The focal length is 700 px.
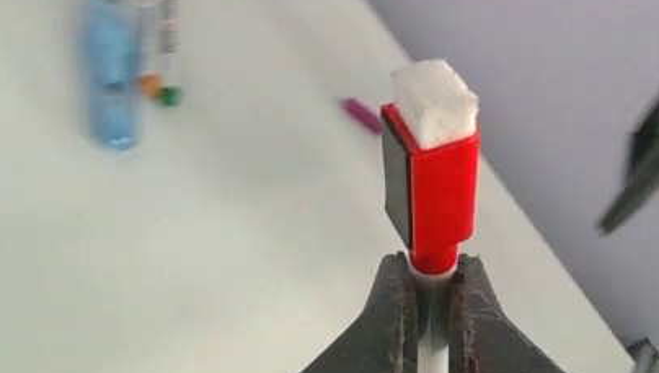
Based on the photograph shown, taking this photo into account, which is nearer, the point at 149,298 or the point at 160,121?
the point at 149,298

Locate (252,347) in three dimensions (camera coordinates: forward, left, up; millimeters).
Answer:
(349, 36, -78)

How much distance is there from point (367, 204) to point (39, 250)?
0.239 meters

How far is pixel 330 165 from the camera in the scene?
49.6cm

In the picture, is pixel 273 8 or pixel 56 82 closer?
pixel 56 82

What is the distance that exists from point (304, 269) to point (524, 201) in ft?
1.320

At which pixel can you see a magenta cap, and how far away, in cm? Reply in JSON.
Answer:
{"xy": [359, 114], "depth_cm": 56.3}

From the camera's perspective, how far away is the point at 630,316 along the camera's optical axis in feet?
2.308

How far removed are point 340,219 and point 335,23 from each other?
0.252 m

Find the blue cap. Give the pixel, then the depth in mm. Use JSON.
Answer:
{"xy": [110, 67], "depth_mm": 395}

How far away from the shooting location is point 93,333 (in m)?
0.301

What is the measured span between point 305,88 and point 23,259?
0.925 ft

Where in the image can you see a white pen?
[431,359]

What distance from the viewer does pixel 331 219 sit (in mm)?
459

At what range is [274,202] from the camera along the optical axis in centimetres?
43.0

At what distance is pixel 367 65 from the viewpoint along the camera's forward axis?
64.2 centimetres

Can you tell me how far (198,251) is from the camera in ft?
1.199

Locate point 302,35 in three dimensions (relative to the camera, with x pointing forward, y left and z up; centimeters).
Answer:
(59.3, 2.0, 12.6)

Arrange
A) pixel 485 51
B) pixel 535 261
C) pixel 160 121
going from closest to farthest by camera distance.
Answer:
pixel 160 121, pixel 535 261, pixel 485 51

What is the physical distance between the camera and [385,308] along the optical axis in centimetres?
11.3
